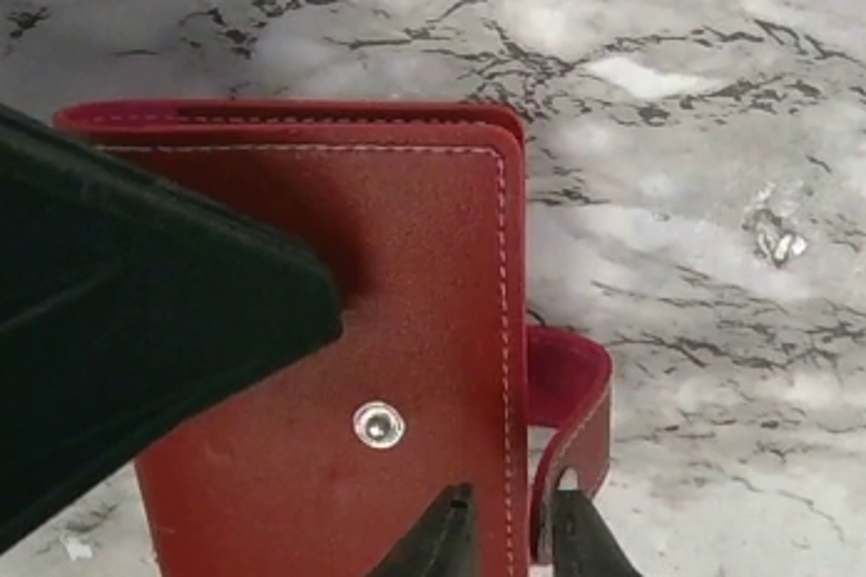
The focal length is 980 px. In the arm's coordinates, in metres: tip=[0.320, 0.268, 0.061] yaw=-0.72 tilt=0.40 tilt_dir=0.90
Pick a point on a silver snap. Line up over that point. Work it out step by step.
Silver snap: pixel (377, 421)
Spot straight below the gripper: (521, 447)
Gap right in the image: about -0.025 m
Gap up in the image: about 0.004 m
Image right, in the arm's axes = (cos(yaw), sin(yaw)) = (cos(-0.72), sin(-0.72)) = (0.752, -0.659)
Image up, in the arm's axes = (-sin(yaw), cos(yaw)) = (0.659, 0.752)
Move = gap right * image right + gap up * image up = -0.025 * (0.752, -0.659) + 0.004 * (0.659, 0.752) = (-0.016, 0.019) m
Goal = tip + move = (0.320, 0.268) + (-0.016, 0.019) = (0.304, 0.287) m
Length of the move = sqrt((-0.016)^2 + 0.019^2) = 0.025 m
Lined up before the move (within 0.02 m)? 0.025 >= 0.02, so no
